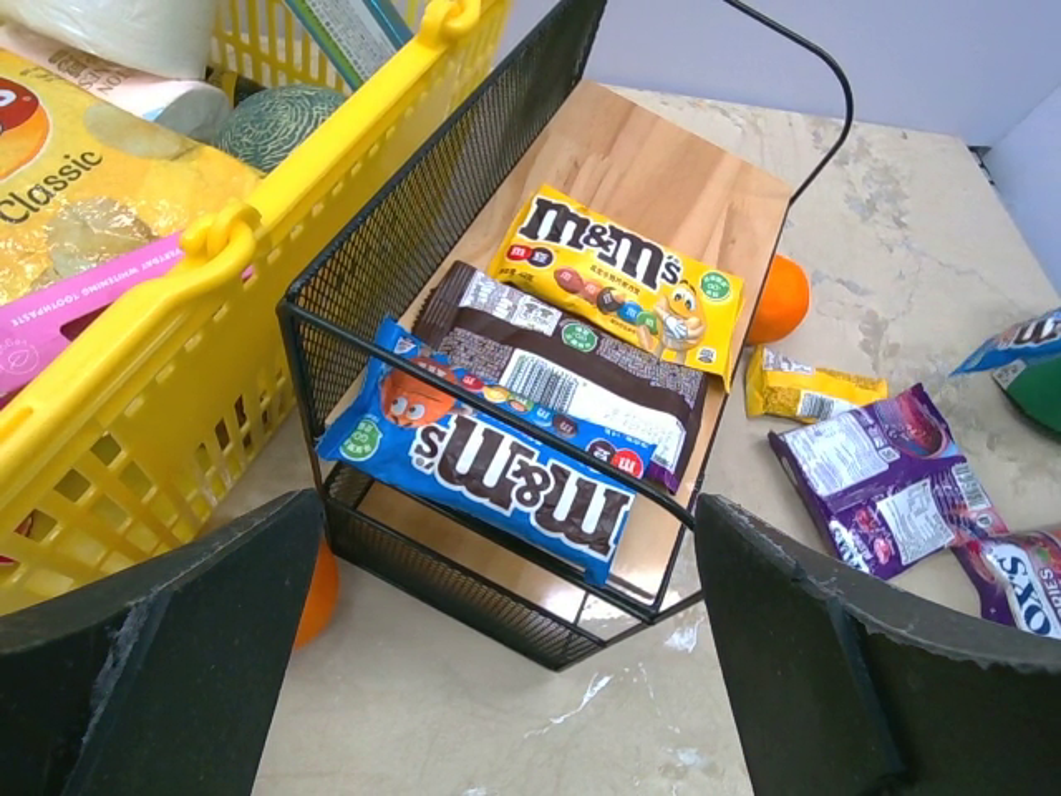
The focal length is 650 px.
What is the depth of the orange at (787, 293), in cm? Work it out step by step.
Real size ≈ 6.3 cm
Edges: (771, 341), (797, 266)
Size in the image = √((797 - 771)² + (341 - 266)²) = 79 px
Depth = focal length × real size / size in the image = 650 × 6.3 / 79 = 51.8 cm
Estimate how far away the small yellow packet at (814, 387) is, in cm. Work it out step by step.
Real size ≈ 12.1 cm
Edges: (747, 380), (885, 396)
Size in the image = √((885 - 747)² + (396 - 380)²) = 139 px
Depth = focal length × real size / size in the image = 650 × 12.1 / 139 = 56.6 cm
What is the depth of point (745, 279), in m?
0.35
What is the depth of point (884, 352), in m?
0.60
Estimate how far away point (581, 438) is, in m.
0.25
